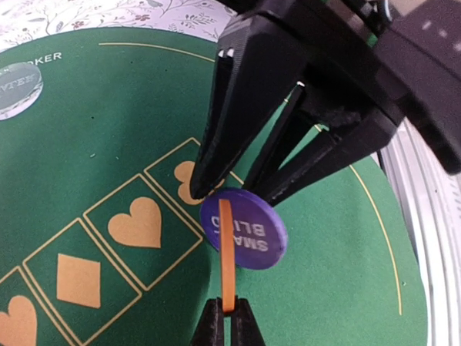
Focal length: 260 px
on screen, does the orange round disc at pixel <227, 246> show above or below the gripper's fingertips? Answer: The orange round disc at pixel <227, 246> appears above the gripper's fingertips in the image.
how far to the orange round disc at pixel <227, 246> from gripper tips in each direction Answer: About 0.0 centimeters left, 2.0 centimeters up and 1.5 centimeters forward.
